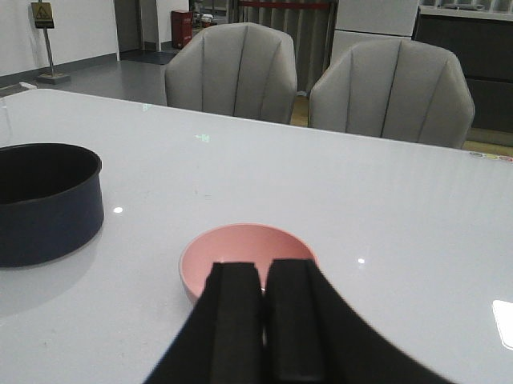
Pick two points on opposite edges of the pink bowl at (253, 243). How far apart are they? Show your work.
Actual size ≈ 13.1 cm
Edges: (180, 270), (304, 243)
Size in pixels = √((304 − 180)² + (270 − 243)²) = 127 px
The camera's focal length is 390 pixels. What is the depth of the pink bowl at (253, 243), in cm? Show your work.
Distance = focal length × actual size / size in pixels = 390 × 13.1 / 127 = 40.2 cm
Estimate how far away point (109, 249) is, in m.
0.48
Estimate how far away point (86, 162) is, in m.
0.56
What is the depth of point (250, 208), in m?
0.59
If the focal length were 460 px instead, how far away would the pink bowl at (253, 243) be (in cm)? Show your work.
Distance = focal length × actual size / size in pixels = 460 × 13.1 / 127 = 47.4 cm
